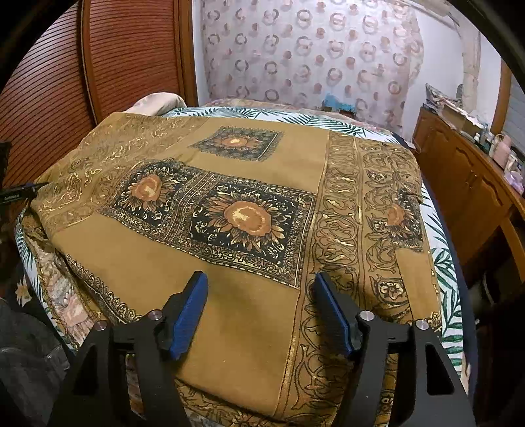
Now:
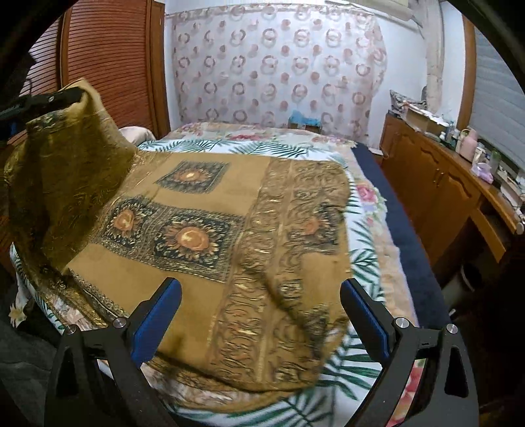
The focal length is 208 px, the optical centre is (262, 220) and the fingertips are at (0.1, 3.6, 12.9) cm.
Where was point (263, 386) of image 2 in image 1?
out of view
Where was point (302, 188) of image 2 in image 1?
[374, 169]
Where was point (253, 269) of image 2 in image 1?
[335, 264]
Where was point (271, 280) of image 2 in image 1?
[363, 279]
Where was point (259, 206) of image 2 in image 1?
[329, 184]
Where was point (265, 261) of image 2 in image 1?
[350, 256]
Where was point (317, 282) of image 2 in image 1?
[420, 285]
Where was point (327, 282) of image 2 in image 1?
[428, 286]
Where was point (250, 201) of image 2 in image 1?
[318, 176]
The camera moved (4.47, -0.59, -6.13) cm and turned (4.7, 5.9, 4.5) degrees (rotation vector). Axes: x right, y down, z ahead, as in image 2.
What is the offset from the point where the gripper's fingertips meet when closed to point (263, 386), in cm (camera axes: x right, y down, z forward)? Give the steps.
Match in image 1: out of view, so can't triangulate
Depth by eye: about 11.5 cm
Right of the camera: about 0.1 cm
Down from the camera: about 12.1 cm
Offset = (right, down, depth) - fingertips = (0.1, 12.1, 11.5) - (0.1, 3.6, 12.9) = (0.0, 8.5, -1.4) cm
Between the fingers? no
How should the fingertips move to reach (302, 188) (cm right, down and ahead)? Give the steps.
Match in image 1: (374, 169)
Lens distortion: too large to triangulate
Depth by eye: about 28.6 cm
Right of the camera: about 5.7 cm
Down from the camera: about -4.4 cm
Offset = (right, down, depth) - fingertips = (5.7, -4.4, 28.6) - (0.1, 3.6, 12.9) = (5.6, -8.0, 15.7) cm
Between the fingers? no
